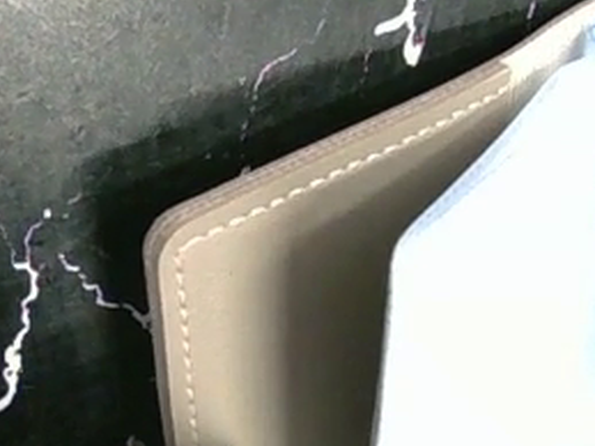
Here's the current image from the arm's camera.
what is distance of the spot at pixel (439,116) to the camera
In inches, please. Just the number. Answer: 6
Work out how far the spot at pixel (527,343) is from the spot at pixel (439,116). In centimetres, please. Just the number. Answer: 4
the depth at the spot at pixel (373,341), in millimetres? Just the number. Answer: 160
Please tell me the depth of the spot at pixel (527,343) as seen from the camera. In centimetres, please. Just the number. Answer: 17
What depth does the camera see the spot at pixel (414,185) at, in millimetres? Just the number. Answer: 148
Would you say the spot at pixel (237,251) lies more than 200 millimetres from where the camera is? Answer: no
